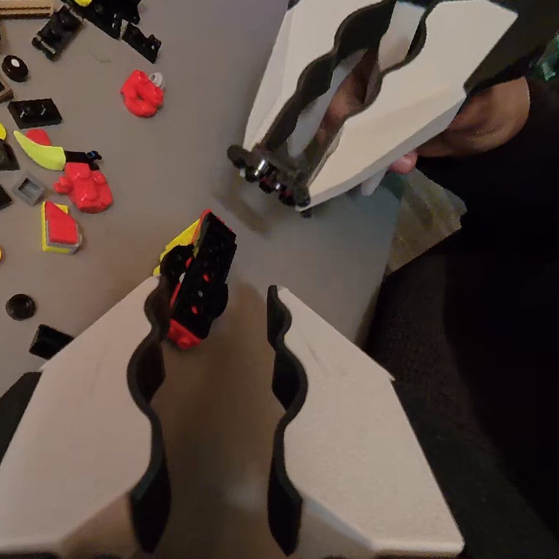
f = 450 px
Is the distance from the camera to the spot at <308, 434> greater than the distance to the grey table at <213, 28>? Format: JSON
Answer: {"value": false}
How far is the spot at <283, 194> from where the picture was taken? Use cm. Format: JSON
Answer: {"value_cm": 14.3}
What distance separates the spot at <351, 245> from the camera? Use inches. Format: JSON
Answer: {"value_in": 11.7}
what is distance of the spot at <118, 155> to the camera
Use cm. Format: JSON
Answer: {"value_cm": 17.7}
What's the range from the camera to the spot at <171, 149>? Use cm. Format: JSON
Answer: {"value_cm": 20.0}
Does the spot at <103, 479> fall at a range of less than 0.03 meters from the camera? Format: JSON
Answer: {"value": false}
